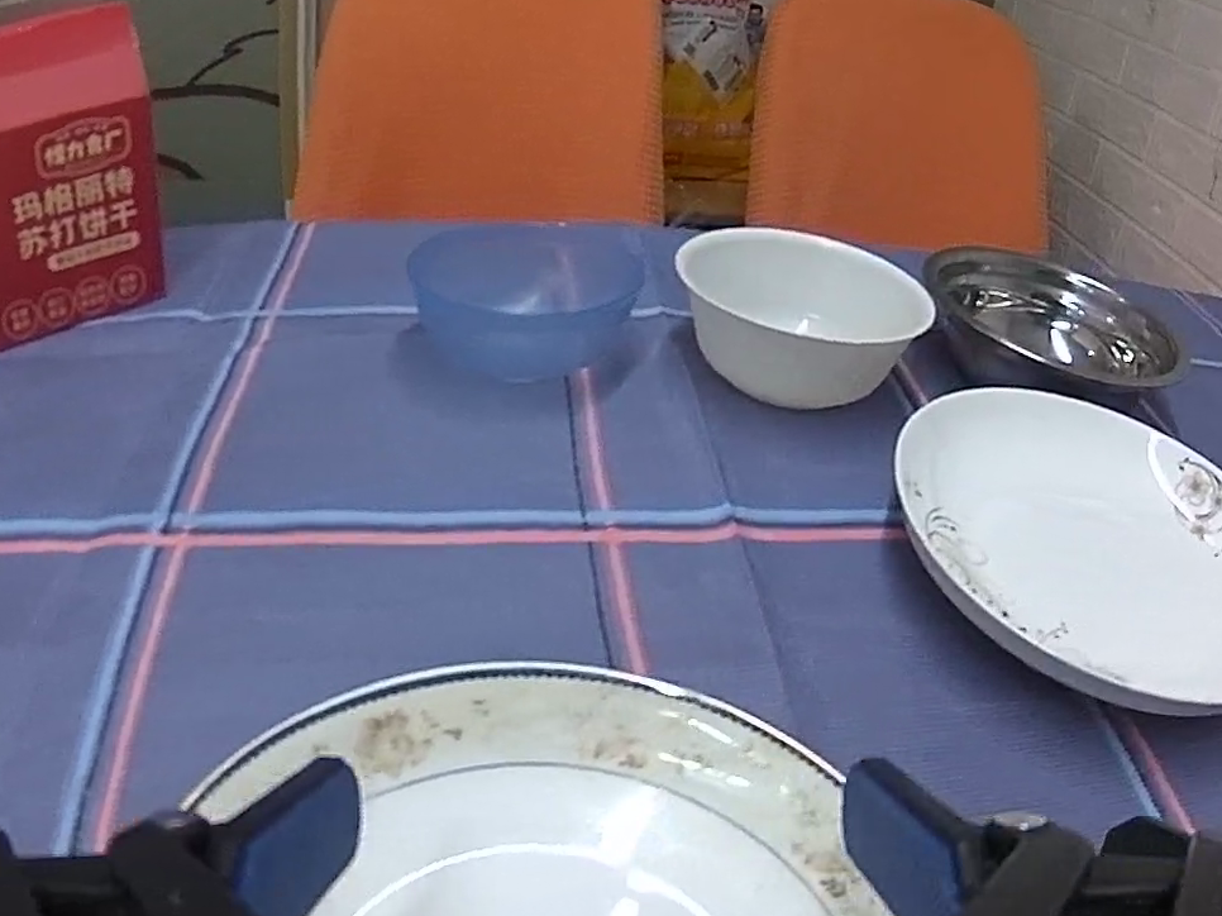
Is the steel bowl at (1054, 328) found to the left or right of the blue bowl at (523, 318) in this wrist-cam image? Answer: Right.
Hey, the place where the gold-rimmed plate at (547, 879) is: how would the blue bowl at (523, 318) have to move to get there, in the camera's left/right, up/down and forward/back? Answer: 0.9 in right, 6.4 in down, 5.8 in back.
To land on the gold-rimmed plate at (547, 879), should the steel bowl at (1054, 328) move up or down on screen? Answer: Down.
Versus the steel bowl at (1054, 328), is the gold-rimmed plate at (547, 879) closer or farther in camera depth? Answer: Closer.
